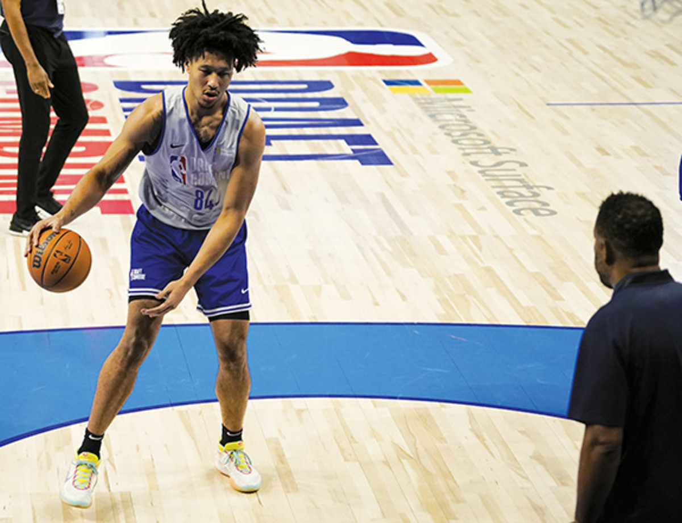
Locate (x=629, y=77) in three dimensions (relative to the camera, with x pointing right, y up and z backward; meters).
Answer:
(2.30, 1.47, -17.10)

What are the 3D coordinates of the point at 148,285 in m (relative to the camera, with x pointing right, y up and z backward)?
(-0.63, -0.08, -7.00)

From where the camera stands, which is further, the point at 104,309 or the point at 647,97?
the point at 647,97

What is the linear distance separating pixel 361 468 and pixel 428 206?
4728 mm

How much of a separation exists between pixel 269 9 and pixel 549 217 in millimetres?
8125

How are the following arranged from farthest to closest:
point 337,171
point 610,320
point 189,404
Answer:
point 337,171 > point 189,404 > point 610,320

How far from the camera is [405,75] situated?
654 inches

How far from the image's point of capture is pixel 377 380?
8.91 m

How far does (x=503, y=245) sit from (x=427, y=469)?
12.8ft

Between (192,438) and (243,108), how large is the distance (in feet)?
5.20

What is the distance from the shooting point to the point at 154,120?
22.3 ft

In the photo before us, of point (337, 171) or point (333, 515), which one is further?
point (337, 171)

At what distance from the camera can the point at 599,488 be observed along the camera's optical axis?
4685mm

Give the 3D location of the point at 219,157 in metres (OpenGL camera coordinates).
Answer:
(-0.39, 0.33, -6.89)

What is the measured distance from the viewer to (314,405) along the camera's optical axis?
8529 millimetres

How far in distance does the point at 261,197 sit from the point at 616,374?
7913 millimetres

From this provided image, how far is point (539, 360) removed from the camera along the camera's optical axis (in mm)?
9349

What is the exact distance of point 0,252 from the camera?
35.5ft

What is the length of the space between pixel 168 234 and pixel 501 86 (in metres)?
9.57

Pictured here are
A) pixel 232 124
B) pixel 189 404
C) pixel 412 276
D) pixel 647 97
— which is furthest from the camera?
pixel 647 97

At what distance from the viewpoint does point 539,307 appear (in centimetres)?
1027

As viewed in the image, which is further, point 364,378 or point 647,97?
point 647,97

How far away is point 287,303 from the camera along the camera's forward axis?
10133 millimetres
